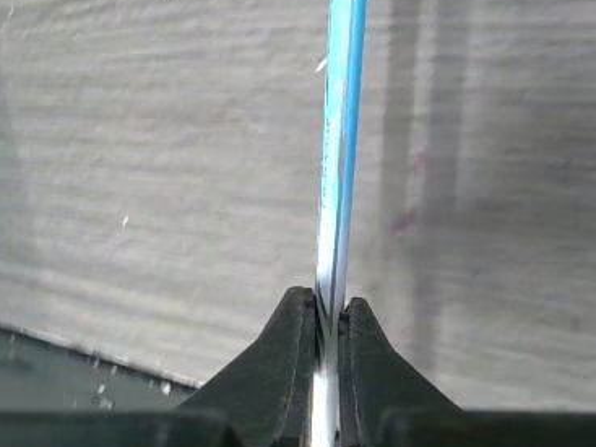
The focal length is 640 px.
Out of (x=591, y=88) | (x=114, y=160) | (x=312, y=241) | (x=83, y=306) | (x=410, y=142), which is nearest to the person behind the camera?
(x=591, y=88)

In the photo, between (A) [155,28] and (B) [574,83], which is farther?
(A) [155,28]

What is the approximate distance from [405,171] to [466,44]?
1.28 inches

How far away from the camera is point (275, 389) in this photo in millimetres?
91

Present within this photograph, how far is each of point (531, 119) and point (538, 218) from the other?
22 millimetres

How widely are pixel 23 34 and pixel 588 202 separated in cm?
17.8

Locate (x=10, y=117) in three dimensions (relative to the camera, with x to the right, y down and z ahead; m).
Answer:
(-0.100, -0.037, 0.228)

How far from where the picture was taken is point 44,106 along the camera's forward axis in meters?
0.216

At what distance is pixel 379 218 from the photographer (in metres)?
0.159

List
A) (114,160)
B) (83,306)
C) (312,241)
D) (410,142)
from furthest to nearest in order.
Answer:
1. (83,306)
2. (114,160)
3. (312,241)
4. (410,142)

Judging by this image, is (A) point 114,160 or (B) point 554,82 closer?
(B) point 554,82

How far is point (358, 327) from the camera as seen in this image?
0.121 m

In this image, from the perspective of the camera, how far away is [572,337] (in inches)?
5.52

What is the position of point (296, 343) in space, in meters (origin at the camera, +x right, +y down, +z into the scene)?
(0.000, 0.021, 0.112)

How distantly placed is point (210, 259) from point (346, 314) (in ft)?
0.243

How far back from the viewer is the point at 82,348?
0.824 ft

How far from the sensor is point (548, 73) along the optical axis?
126 millimetres

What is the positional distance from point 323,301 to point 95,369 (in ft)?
0.491

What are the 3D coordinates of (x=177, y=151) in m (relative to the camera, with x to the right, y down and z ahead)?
(-0.035, -0.021, 0.189)

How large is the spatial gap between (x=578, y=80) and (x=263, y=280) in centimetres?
10.2

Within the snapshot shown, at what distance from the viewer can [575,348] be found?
0.141 meters

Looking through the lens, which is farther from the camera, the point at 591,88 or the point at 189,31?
the point at 189,31

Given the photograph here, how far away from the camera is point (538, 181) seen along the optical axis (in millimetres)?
133
